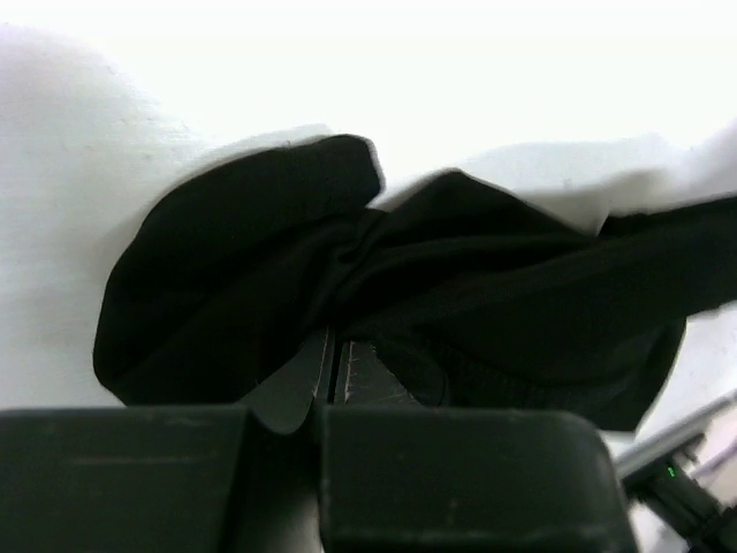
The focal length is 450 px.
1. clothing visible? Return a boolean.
True
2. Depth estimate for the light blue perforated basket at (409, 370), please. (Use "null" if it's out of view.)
null
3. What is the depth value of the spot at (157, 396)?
Roughly 141 mm from the viewpoint.
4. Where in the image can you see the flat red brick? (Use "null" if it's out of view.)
null
